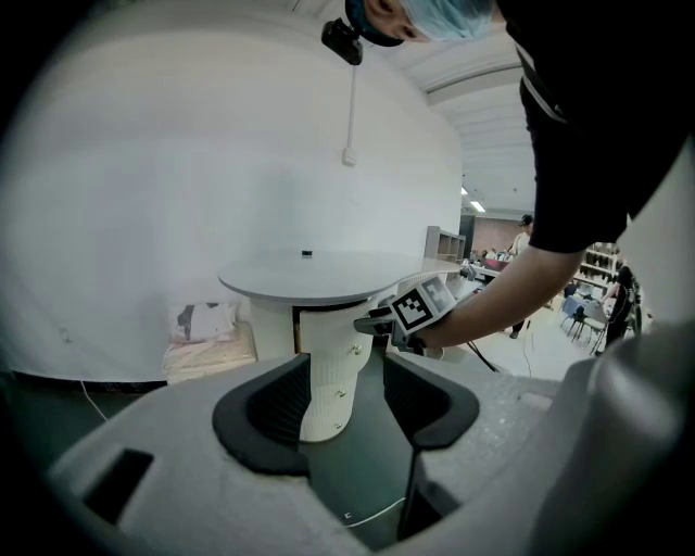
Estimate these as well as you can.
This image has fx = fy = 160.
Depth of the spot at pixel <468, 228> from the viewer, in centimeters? 214.6 centimeters
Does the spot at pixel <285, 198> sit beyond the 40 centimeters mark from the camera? yes
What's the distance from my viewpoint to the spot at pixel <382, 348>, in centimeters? 116.7 centimeters
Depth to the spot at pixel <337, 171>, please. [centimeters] 84.5 centimeters
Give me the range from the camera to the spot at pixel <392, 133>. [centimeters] 100.6 centimeters
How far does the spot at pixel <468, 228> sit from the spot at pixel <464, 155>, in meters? 1.500 meters
